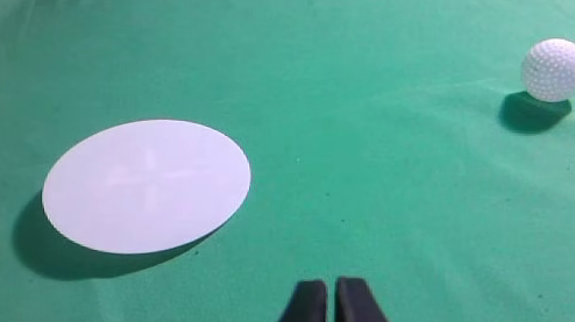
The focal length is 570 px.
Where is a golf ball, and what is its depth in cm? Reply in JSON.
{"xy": [554, 70], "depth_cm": 35.2}
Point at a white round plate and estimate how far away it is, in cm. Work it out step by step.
Position in the image: (146, 186)
Opposite edges: (43, 187), (249, 187)
Span in pixels = 249 − 43 = 206 px
Physical span ≈ 12.0 cm
Depth = focal length × physical span / span in pixels = 570 × 12.0 / 206 = 33.2 cm
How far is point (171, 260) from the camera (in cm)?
30.3
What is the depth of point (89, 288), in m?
0.294
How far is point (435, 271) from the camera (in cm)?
28.0
